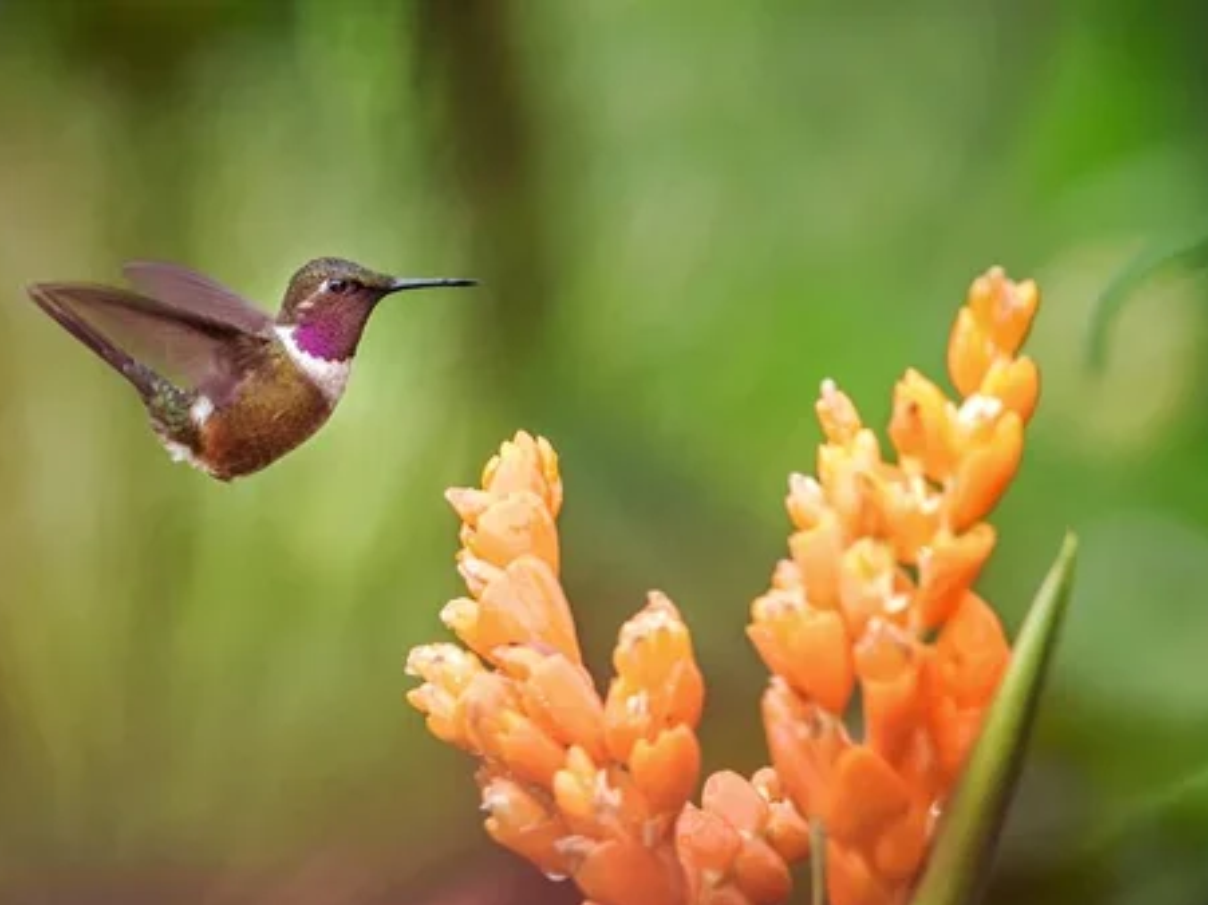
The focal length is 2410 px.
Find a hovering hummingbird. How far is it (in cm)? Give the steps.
Location: (231, 354)
Opposite edges: (38, 306), (472, 285)
Size in the image = √((472 − 38)² + (306 − 285)²) = 435 px
Real size ≈ 6.7 cm
Distance from the camera = focal length × real size / size in the image = 2410 × 6.7 / 435 = 37.1 cm
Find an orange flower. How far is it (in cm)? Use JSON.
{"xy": [893, 606], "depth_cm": 33.7}
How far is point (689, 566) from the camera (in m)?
0.374
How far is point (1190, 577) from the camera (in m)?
0.377
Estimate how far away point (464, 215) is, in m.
0.377
